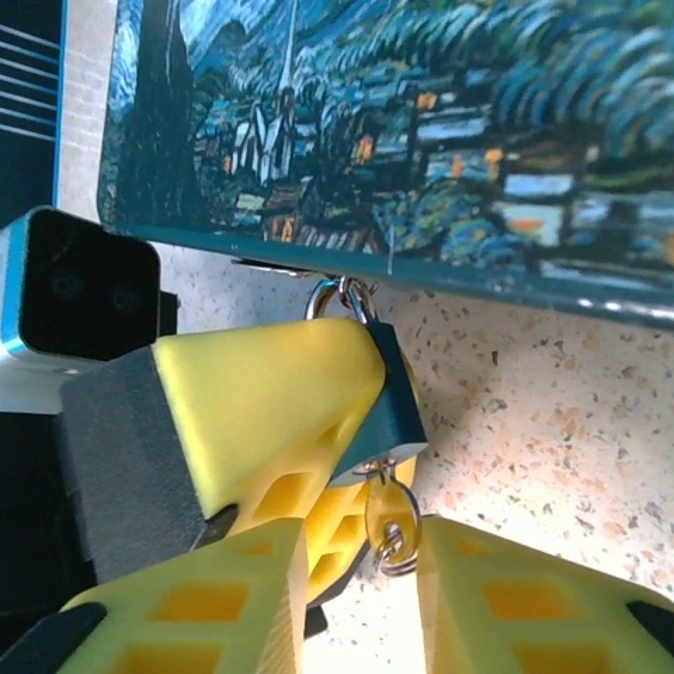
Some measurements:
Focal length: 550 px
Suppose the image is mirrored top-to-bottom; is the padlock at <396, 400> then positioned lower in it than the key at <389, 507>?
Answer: Yes
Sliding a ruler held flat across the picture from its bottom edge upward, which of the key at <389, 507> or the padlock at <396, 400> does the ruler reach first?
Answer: The key
